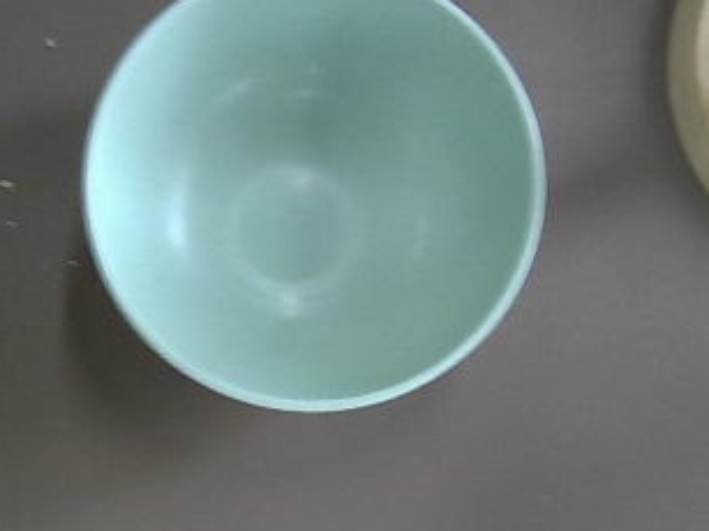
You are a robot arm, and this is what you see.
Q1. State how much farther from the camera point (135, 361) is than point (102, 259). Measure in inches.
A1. 2 inches

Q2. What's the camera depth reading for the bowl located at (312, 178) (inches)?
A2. 14 inches

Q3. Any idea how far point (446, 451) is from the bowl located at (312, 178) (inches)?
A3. 4 inches

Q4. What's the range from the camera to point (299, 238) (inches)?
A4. 14 inches

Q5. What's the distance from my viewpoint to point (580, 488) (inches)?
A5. 15 inches

